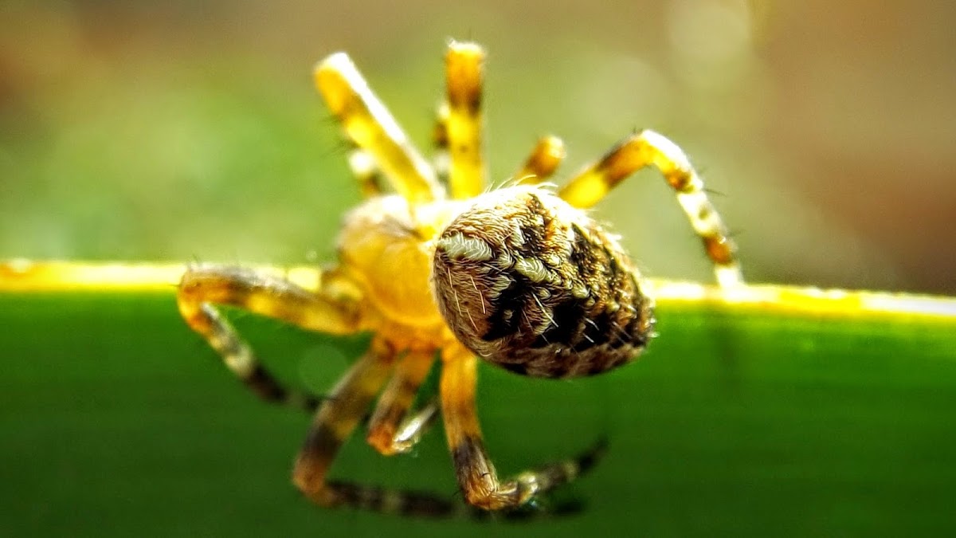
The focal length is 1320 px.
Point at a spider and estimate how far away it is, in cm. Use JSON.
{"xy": [452, 287], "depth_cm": 2.9}
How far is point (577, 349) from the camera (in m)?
0.027
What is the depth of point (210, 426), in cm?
2.9
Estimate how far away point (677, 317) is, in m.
0.027
